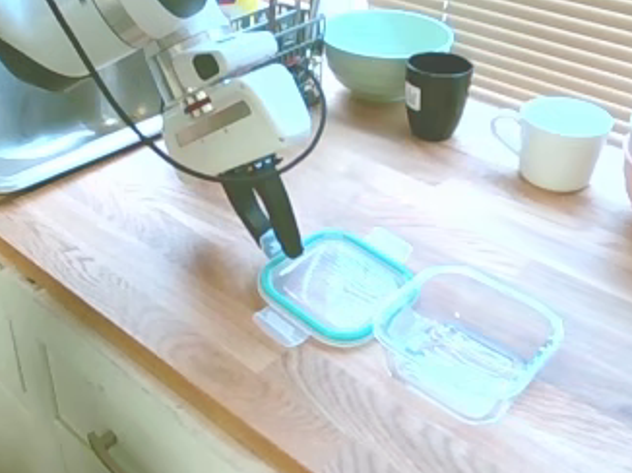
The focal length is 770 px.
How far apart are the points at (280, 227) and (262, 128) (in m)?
0.106
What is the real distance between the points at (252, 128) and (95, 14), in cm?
16.5
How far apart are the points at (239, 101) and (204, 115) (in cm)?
6.3
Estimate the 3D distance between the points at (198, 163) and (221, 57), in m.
0.151
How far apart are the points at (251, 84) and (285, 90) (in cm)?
3.3
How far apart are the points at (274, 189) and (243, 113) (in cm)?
8.1
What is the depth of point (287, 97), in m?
0.661
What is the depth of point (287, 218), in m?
0.725
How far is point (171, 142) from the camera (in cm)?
79.2
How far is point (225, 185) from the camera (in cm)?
75.9
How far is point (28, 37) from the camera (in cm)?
61.6
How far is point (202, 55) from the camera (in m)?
0.668
